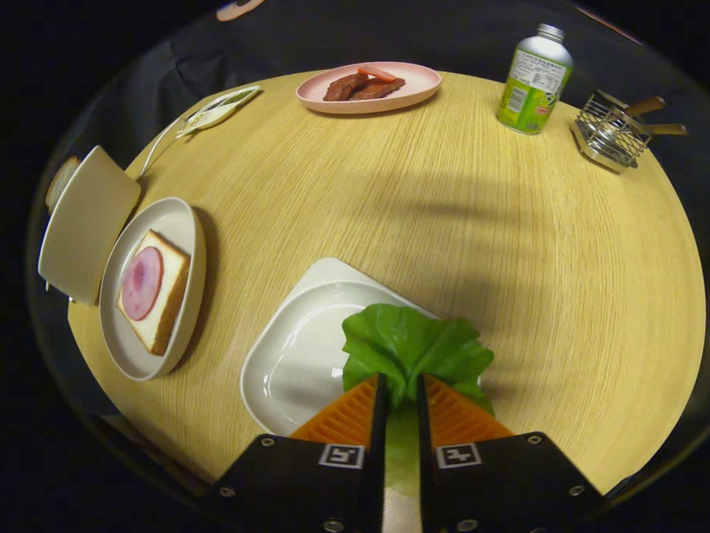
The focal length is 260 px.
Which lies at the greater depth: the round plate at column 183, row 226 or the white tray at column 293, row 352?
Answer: the round plate
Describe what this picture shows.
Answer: A gripper holds a green lettuce leaf over a white plate on a wooden table, with bread topped by a pink slice, a pink dish of reddish-brown food, a green and white bottle and a wire holder around it.
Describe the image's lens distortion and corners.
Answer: Fisheye distortion with dark corners
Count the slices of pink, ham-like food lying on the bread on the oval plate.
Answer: There is one pink slice on the bread.
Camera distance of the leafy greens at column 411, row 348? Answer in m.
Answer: 0.139 metres
